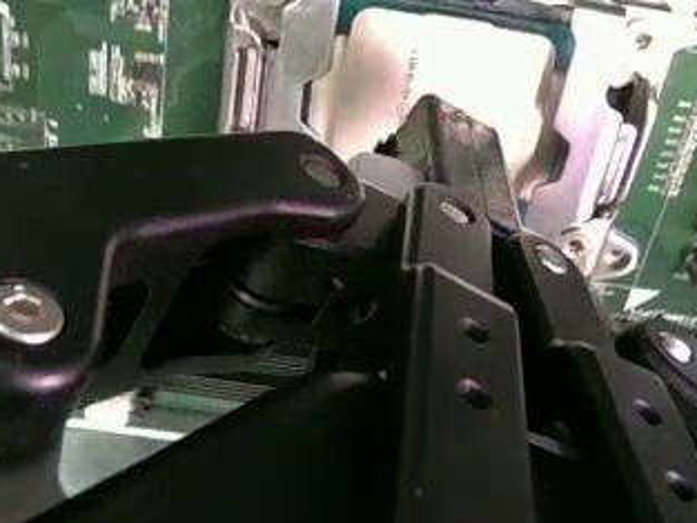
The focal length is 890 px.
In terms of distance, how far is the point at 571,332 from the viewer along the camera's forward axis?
11.0 centimetres

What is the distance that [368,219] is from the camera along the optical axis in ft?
0.405

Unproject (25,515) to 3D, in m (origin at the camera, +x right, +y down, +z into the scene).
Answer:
(-0.026, 0.020, 0.073)

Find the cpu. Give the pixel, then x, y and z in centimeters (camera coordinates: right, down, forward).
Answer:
(393,74), at (0.8, -3.5, 16.5)

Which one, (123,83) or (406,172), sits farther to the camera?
(123,83)

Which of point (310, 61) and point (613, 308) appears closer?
point (310, 61)

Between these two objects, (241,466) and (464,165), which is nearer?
(241,466)

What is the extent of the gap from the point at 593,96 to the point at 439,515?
11.0 centimetres

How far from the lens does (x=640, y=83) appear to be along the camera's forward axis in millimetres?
170

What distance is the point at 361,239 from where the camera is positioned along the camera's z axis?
11.9cm

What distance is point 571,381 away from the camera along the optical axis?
10.2 centimetres

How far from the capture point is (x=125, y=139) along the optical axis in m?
0.184

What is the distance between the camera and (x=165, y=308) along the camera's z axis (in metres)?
0.107

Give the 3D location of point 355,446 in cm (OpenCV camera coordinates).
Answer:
(0.1, 1.7, 8.4)

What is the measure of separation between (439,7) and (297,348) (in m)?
0.077

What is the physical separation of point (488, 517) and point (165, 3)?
127mm

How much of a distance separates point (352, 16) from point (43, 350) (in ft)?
0.350

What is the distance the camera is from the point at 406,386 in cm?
8.4
